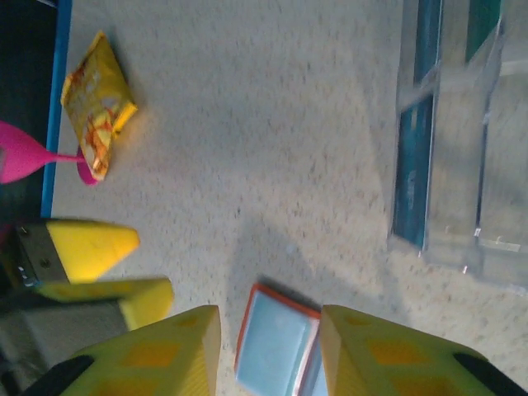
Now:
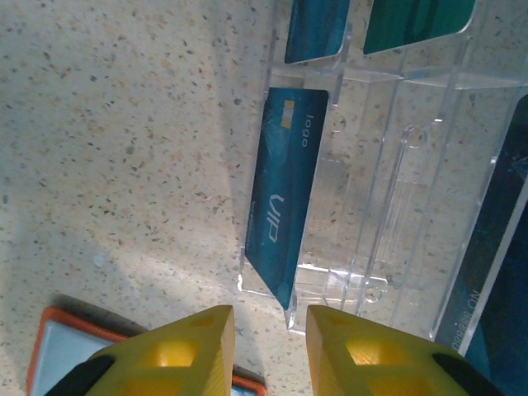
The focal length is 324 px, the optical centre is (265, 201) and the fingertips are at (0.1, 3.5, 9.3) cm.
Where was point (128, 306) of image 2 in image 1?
[307, 286]
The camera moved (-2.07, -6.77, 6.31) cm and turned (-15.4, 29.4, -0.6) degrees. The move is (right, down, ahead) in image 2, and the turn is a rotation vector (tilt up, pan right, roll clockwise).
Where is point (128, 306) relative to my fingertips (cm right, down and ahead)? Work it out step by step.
In image 1: (307, 286)
Lens distortion: small
Without the rotation = (307, 286) rotated by (15.4, -29.4, 0.6) degrees = (134, 197)
Disparity in y = 197 - 306 = -109 px
Pixels from centre = 197 - 201 = -4 px
Depth = (focal length * move down - pixels from centre * move ahead) / disparity = (324 * (-6.77) - (-4) * 6.31) / (-109) = (-2193.48 - (-25.24)) / (-109) = -2168.24 / (-109) = 19.9 cm
Right of the camera = (x - centre x) * depth / focal length = (128 - 265) * 19.9 / 324 = -8.4 cm
Down from the camera = (y - centre y) * depth / focal length = (306 - 201) * 19.9 / 324 = 6.4 cm
From the fingertips = (right, down, depth) - fingertips = (-8.4, 6.4, 19.9) - (0.1, 3.5, 9.3) = (-8.5, 2.9, 10.6) cm
Between the fingers? no
